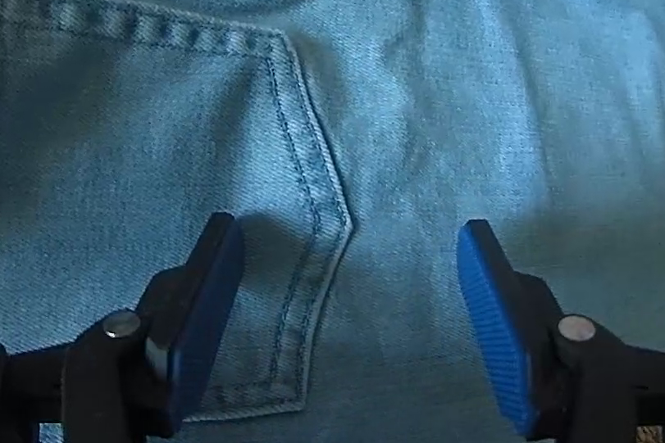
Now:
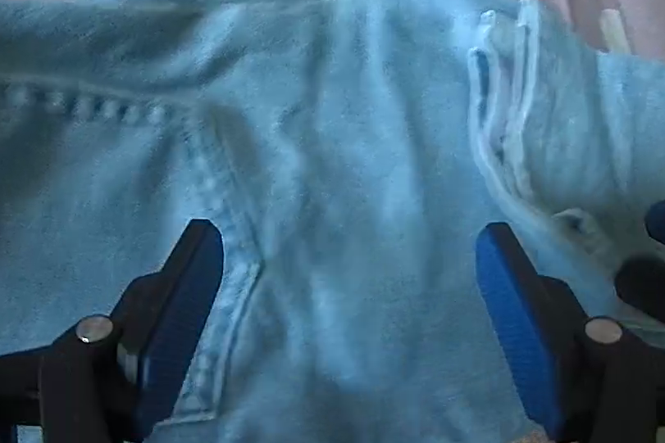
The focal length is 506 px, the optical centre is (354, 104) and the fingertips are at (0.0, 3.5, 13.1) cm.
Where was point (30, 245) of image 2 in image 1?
[73, 202]
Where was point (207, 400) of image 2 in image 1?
[293, 388]
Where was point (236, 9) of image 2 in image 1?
out of view
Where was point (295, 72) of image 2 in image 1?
out of view
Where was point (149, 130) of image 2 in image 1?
[226, 61]
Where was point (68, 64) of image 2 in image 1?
out of view
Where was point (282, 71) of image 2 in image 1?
out of view
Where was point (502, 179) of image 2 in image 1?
[622, 130]
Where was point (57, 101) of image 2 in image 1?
[113, 23]
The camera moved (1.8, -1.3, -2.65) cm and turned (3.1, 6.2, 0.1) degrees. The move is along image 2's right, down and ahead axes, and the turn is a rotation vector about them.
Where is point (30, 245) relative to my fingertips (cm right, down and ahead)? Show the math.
Same point in image 1: (73, 202)
Lens distortion: too large to triangulate
Depth by eye ≈ 11.7 cm
Right of the camera ≈ -9.1 cm
Down from the camera ≈ 4.0 cm
From the fingertips = (right, down, depth) - fingertips = (-9.1, 4.0, 11.7) - (0.0, 3.5, 13.1) = (-9.1, 0.5, -1.4) cm
Between the fingers? no
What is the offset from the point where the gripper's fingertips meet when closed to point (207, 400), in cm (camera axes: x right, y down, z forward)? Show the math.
Same point in image 1: (293, 388)
Lens distortion: too large to triangulate
Depth by eye ≈ 12.5 cm
Right of the camera ≈ -4.3 cm
Down from the camera ≈ 8.7 cm
From the fingertips = (right, down, depth) - fingertips = (-4.3, 8.7, 12.5) - (0.0, 3.5, 13.1) = (-4.3, 5.2, -0.6) cm
Between the fingers? no
